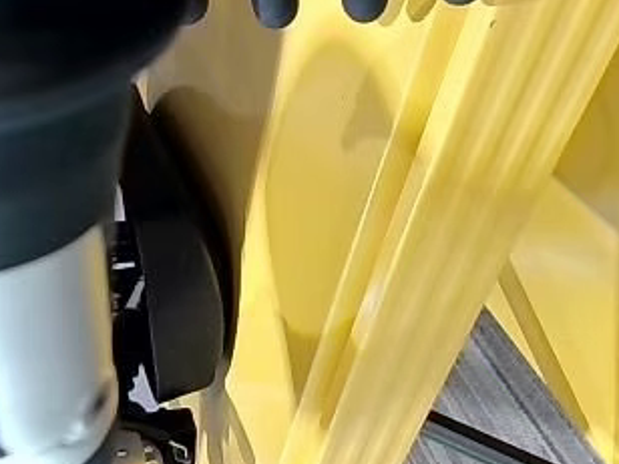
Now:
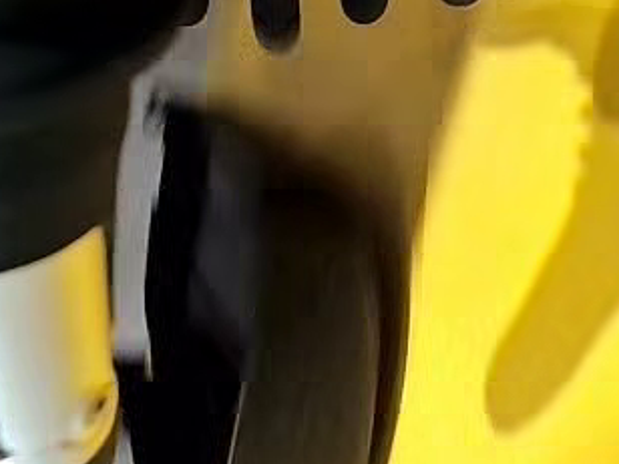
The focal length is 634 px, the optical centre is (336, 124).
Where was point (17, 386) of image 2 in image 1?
on the gripper
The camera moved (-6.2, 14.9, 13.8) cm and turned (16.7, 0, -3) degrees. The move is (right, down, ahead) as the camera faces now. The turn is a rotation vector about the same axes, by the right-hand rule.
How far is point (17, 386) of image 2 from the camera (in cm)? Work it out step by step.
In image 1: it moves with the camera, so can't triangulate
Depth ≈ 8.2 cm
